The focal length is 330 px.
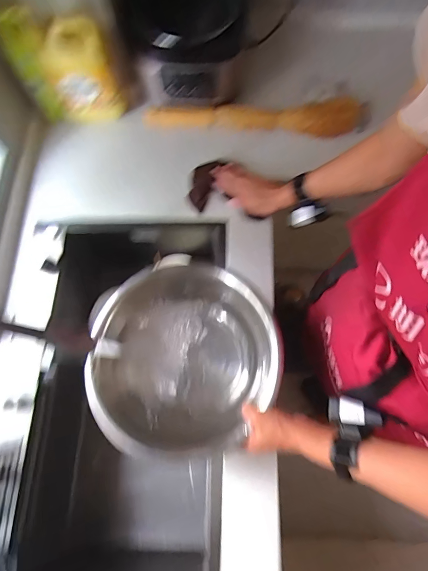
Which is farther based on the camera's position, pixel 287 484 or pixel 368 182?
pixel 287 484

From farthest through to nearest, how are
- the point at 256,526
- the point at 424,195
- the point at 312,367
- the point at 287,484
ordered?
the point at 287,484 → the point at 312,367 → the point at 256,526 → the point at 424,195

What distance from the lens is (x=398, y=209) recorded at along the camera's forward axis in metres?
0.287

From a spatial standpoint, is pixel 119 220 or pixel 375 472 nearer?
pixel 375 472

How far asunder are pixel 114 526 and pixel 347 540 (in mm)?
742

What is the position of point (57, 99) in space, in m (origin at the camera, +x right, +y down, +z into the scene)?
(-0.357, -0.425, 0.777)

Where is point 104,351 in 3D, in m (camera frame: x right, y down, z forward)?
(-0.183, 0.111, 0.562)

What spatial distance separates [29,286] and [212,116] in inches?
23.34

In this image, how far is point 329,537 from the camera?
1039mm

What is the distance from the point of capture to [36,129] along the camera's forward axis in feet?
2.799

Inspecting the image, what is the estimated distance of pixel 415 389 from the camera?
40.2cm

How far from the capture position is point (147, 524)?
75.4 centimetres

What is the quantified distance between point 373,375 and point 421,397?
2.35 inches

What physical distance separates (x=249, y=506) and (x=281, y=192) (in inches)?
23.38

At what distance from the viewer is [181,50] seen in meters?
0.674

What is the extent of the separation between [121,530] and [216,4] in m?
1.171

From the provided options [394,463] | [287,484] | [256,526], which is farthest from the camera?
[287,484]

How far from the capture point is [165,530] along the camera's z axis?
0.755 m

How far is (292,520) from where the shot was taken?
108.3 cm

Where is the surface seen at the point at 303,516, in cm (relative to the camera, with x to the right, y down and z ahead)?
(29.8, 76.9, 109.1)

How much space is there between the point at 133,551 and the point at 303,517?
0.629 meters

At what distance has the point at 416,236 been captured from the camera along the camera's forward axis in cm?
27.6

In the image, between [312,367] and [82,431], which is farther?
[312,367]
